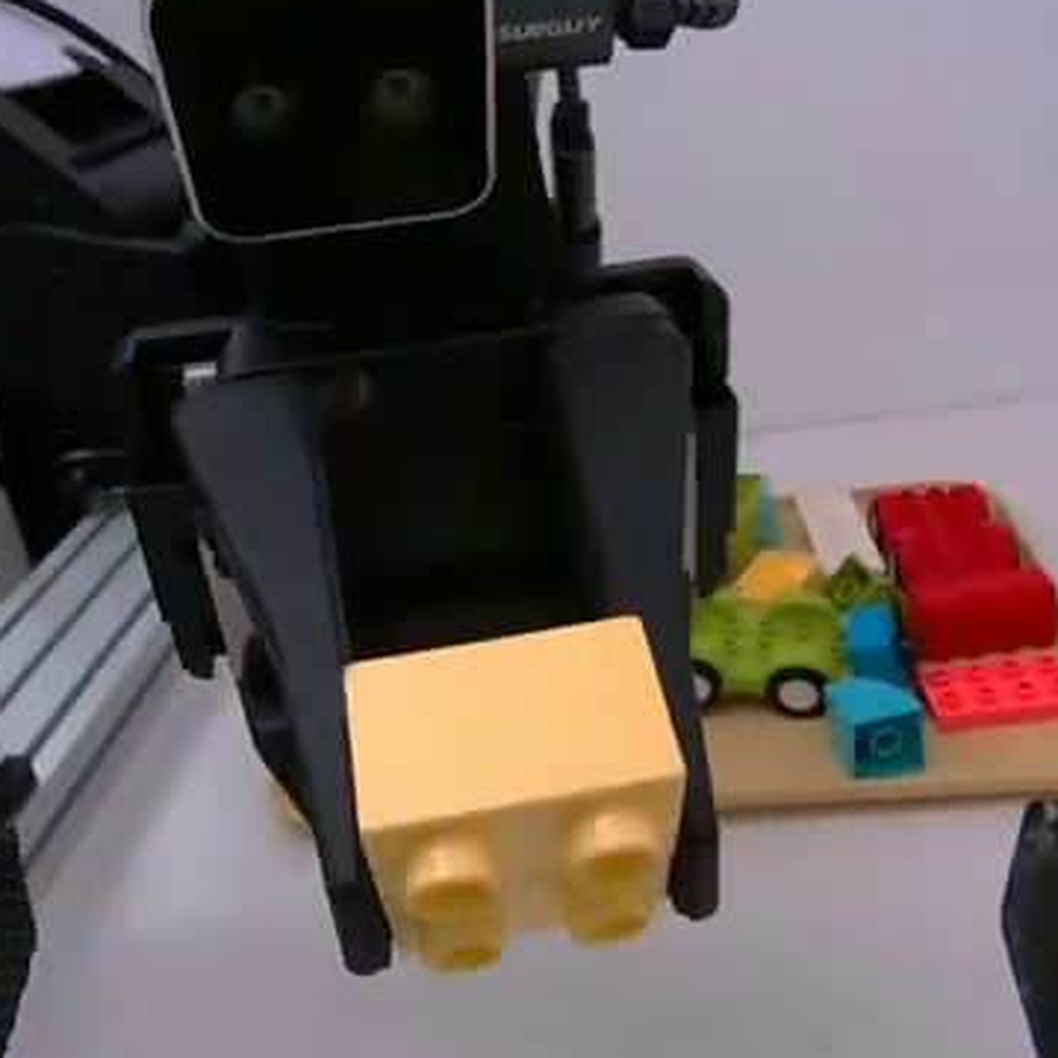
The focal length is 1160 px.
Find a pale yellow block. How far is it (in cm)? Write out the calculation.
Position in the image: (517, 764)
Opposite edges: (362, 824), (681, 770)
Apparent size = sqrt((681 - 362)**2 + (824 - 770)**2) = 324 px
Physical size ~ 3.0 cm
Depth = focal length * physical size / apparent size = 1160 * 3.0 / 324 = 10.7 cm
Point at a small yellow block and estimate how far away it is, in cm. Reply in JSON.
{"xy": [779, 573], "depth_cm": 60.3}
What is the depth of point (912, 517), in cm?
63.1
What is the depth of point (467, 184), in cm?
16.3
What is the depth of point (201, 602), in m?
0.197
